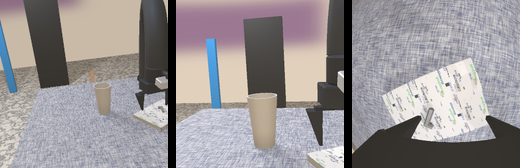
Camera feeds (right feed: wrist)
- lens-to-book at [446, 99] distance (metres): 0.13
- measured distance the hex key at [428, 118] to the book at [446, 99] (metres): 0.04
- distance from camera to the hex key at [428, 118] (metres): 0.13
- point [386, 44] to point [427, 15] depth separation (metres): 0.02
